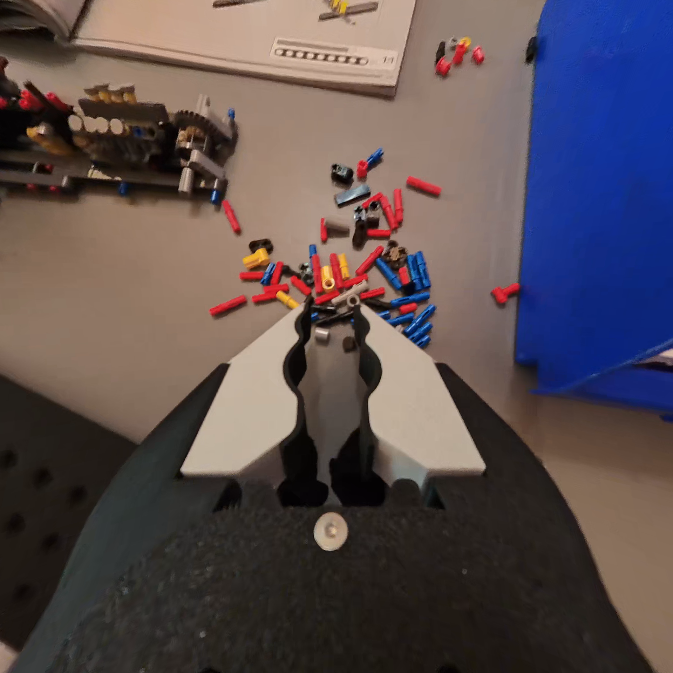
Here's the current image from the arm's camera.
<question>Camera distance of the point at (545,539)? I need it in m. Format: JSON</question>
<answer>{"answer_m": 0.052}</answer>
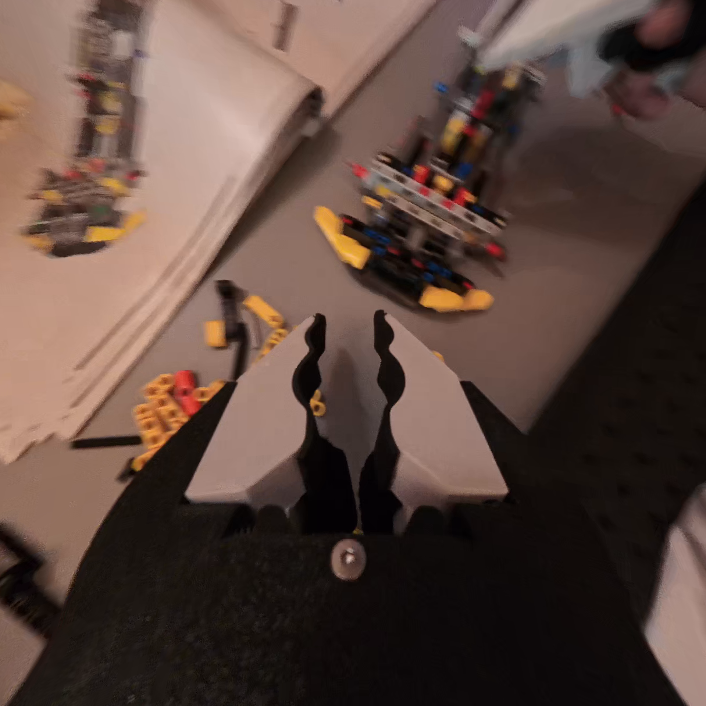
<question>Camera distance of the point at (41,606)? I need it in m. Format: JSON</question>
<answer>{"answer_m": 0.131}</answer>
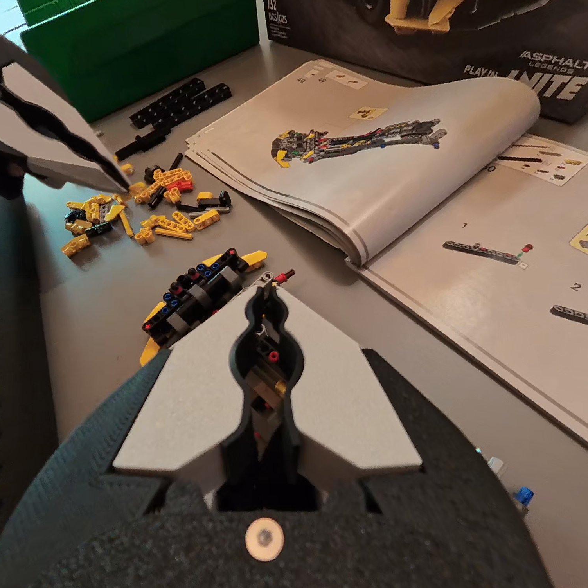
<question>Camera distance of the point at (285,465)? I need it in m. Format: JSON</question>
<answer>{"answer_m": 0.170}</answer>
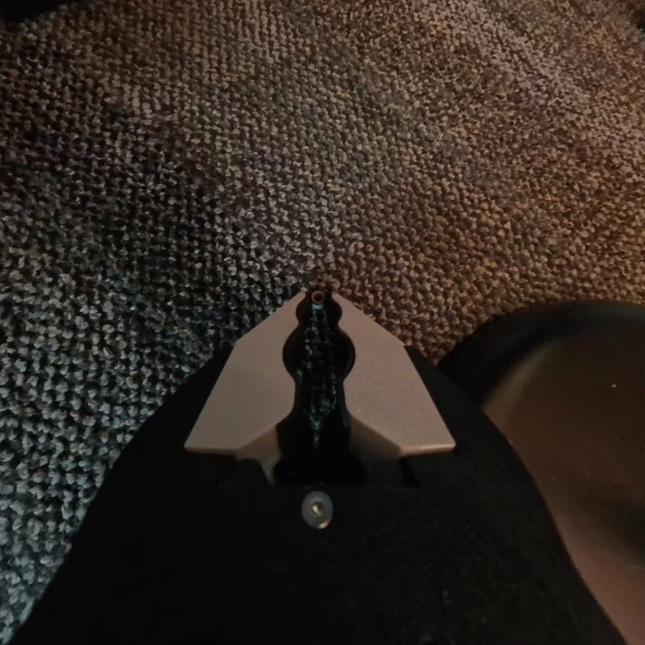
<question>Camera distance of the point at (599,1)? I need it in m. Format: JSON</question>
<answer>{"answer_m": 0.259}</answer>
